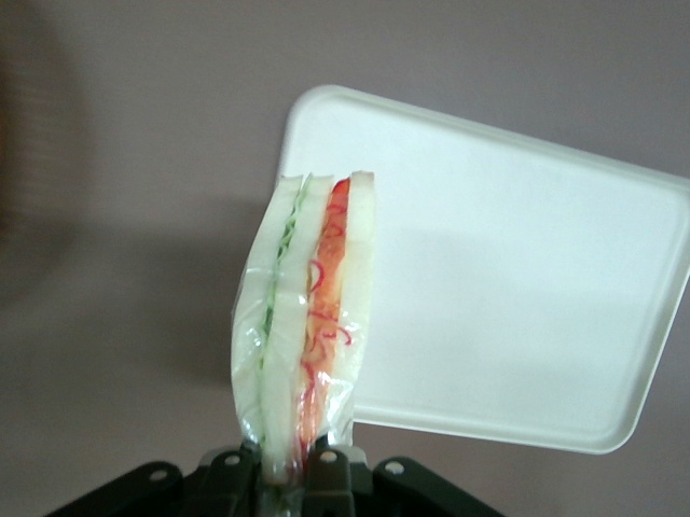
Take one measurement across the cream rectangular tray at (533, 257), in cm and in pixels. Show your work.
Real span ≈ 26.9 cm
Edges: (425, 429), (506, 132)
Span in pixels = √((506 − 425)² + (429 − 132)²) = 308 px
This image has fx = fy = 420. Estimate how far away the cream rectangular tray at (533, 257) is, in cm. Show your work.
Distance = focal length × real span ÷ span in pixels = 420 × 26.9 ÷ 308 = 36.7 cm
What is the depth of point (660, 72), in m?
0.35
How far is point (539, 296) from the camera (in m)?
0.37
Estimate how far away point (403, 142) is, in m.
0.33
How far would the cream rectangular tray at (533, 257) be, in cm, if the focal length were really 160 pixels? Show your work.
Distance = focal length × real span ÷ span in pixels = 160 × 26.9 ÷ 308 = 14.0 cm
